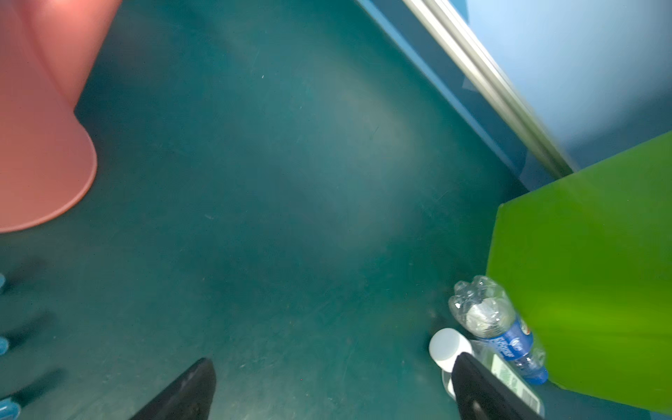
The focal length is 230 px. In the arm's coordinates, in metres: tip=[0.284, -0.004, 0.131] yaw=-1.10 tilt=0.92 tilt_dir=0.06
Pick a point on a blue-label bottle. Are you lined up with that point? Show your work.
Blue-label bottle: pixel (503, 336)
Going straight down, the gripper lands at: (260, 340)
Offset right in the picture ≈ 0.258 m
Offset up in the picture ≈ -0.004 m
Picture right, in the arm's axes = (cos(yaw), sin(yaw)) = (cos(-1.10), sin(-1.10)) = (0.454, -0.891)
Picture up, in the arm's axes = (-sin(yaw), cos(yaw)) = (0.891, 0.454)
Move = offset right × picture right + offset up × picture up = 0.258 × (0.454, -0.891) + (-0.004) × (0.891, 0.454) = (0.114, -0.232) m
Goal = tip + move = (0.284, -0.004) + (0.114, -0.232) = (0.398, -0.236) m
Length of the move = √(0.114² + (-0.232)²) = 0.258 m
Lined up (within 0.02 m)? 0.258 ≥ 0.02, so no
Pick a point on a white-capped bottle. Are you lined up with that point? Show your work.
White-capped bottle: pixel (449, 345)
Going straight down, the gripper lands at: (260, 340)
Offset right in the picture ≈ 0.190 m
Offset up in the picture ≈ -0.010 m
Picture right, in the arm's axes = (cos(yaw), sin(yaw)) = (cos(-1.10), sin(-1.10)) = (0.454, -0.891)
Picture up, in the arm's axes = (-sin(yaw), cos(yaw)) = (0.891, 0.454)
Move = offset right × picture right + offset up × picture up = 0.190 × (0.454, -0.891) + (-0.010) × (0.891, 0.454) = (0.077, -0.174) m
Goal = tip + move = (0.284, -0.004) + (0.077, -0.174) = (0.361, -0.178) m
Length of the move = √(0.077² + (-0.174)²) = 0.190 m
Lined up (within 0.02 m)? 0.190 ≥ 0.02, so no
